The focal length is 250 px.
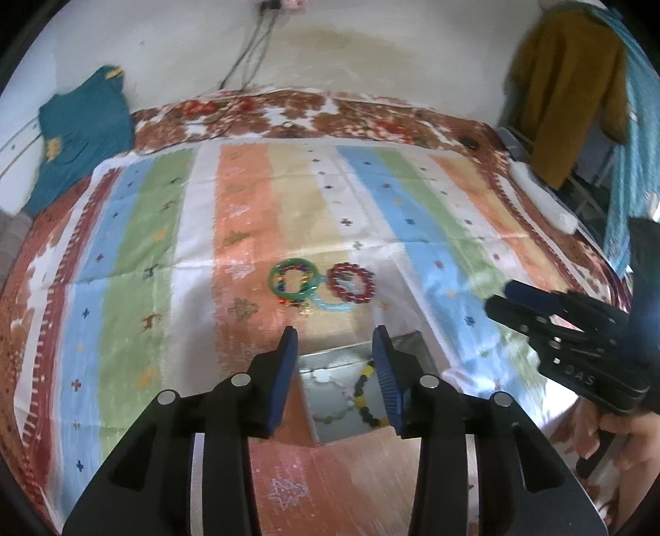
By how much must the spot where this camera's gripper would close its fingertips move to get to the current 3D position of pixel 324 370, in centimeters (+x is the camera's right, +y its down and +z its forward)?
(-1.2, 8.1, 15.3)

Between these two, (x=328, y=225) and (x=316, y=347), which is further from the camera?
(x=328, y=225)

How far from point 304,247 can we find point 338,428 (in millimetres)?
269

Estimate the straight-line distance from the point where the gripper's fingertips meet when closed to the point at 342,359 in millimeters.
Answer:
156

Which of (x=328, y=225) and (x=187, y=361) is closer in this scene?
(x=187, y=361)

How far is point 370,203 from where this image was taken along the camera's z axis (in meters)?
0.504

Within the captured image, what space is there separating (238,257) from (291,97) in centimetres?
71.6

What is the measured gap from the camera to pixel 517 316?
0.453ft

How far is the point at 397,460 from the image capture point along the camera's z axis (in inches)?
8.74

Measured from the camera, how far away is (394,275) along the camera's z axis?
0.398m

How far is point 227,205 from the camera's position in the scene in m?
0.429

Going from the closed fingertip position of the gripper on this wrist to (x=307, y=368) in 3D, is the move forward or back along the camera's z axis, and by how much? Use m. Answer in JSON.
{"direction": "forward", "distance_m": 0.135}

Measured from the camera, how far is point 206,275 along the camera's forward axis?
33.3 cm

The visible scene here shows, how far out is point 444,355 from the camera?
0.318 m

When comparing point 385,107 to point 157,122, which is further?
point 385,107

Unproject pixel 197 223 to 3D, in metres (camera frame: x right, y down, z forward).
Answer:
(-0.237, -0.084, 0.387)

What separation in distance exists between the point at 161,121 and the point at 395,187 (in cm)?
78.4

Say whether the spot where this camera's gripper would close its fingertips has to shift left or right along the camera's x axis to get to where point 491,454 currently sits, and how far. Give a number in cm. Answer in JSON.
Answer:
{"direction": "right", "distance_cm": 4.4}

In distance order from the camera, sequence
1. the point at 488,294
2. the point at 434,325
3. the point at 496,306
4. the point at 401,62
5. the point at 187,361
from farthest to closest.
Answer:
the point at 401,62 > the point at 488,294 > the point at 434,325 > the point at 187,361 > the point at 496,306

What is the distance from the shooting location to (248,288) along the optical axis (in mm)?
338

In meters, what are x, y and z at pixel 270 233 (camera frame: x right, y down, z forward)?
(-0.106, -0.065, 0.407)

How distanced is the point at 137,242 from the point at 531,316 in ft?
1.715

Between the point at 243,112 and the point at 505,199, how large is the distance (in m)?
0.948

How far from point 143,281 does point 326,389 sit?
0.300 metres

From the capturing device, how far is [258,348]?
286 mm

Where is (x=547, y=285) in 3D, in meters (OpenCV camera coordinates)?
(0.538, 0.035, 0.474)

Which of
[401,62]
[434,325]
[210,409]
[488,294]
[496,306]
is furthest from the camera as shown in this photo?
[401,62]
